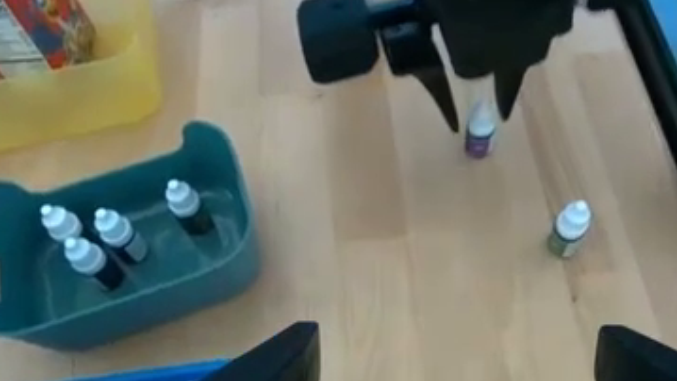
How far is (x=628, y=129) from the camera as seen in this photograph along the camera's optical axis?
419 millimetres

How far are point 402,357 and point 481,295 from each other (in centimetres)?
6.2

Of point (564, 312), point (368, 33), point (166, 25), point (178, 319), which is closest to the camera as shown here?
point (368, 33)

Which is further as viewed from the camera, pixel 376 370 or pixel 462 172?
pixel 462 172

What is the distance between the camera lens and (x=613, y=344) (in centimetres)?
9.4

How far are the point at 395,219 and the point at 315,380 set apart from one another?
30.1 cm

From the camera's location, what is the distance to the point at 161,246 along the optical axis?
1.327 ft

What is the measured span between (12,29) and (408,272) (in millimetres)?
297

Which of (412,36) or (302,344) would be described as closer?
(302,344)

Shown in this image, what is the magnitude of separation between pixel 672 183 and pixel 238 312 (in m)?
0.297

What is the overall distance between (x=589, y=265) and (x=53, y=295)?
0.334m

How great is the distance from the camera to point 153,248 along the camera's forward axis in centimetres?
40.4

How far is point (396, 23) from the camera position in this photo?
34.2 cm

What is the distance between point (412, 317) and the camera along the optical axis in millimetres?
362

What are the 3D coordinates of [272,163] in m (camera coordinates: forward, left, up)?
(0.434, 0.044, 0.018)

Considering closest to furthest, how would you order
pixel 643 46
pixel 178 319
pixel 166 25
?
pixel 178 319, pixel 643 46, pixel 166 25

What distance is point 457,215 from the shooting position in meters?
0.395

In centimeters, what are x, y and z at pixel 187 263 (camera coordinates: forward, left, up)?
(39.6, 9.5, -4.7)

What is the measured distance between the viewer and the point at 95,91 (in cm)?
43.1

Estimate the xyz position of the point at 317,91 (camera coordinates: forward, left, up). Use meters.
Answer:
(0.465, 0.014, 0.072)

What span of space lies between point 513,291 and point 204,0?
34.9 cm

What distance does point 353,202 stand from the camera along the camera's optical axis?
16.12 inches

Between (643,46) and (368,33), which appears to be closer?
(368,33)
